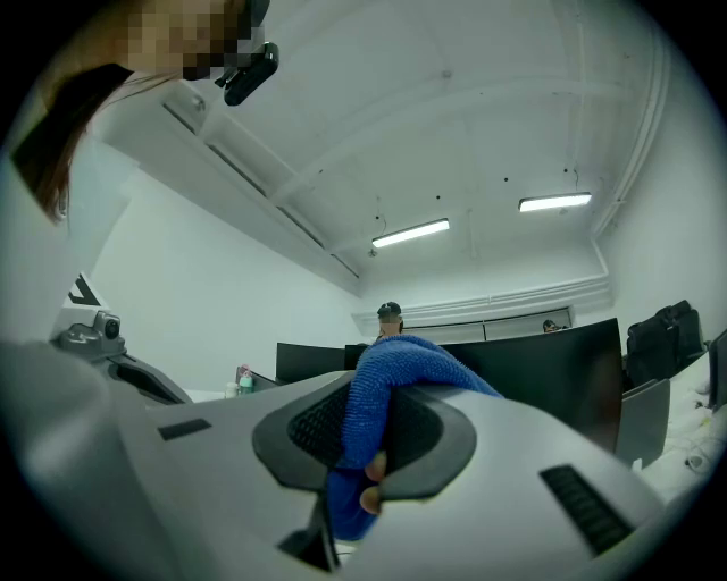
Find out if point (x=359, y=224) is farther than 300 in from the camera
Nope
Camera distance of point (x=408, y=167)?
About 2.006 m
